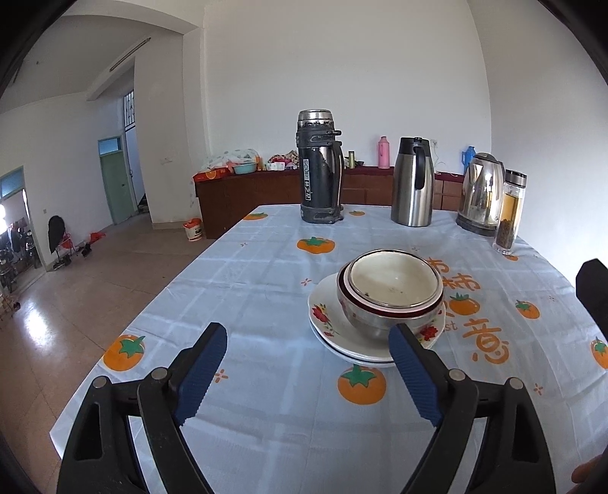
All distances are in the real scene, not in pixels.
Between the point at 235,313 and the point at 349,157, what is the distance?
229.7 centimetres

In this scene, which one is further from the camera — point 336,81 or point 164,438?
point 336,81

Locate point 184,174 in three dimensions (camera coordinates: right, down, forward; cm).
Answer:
(-182.9, -131.2, 298.3)

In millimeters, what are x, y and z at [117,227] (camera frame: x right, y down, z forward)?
(-4448, -820, 4139)

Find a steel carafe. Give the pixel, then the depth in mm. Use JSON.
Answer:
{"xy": [412, 182], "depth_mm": 575}

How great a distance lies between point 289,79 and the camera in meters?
2.137

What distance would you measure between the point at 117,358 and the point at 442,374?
0.398 metres

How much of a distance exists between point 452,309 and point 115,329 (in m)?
2.137

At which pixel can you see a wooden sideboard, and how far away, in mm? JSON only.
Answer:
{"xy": [243, 194], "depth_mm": 2515}

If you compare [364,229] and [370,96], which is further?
[370,96]

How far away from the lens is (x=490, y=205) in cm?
53.5

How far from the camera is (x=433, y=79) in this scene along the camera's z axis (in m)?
1.750

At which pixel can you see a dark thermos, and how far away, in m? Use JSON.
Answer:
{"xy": [319, 167], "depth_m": 0.606}

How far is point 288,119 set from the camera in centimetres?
238.9

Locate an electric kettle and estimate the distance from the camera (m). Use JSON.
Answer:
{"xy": [481, 194], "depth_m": 0.542}

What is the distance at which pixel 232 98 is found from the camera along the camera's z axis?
92.90 inches

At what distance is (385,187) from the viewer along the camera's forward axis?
2.188 metres

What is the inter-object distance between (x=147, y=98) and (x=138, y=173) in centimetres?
264.0

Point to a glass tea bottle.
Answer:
[511, 213]

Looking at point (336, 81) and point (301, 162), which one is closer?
point (301, 162)

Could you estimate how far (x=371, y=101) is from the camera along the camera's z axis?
2.087 m

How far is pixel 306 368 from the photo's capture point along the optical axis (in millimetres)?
253
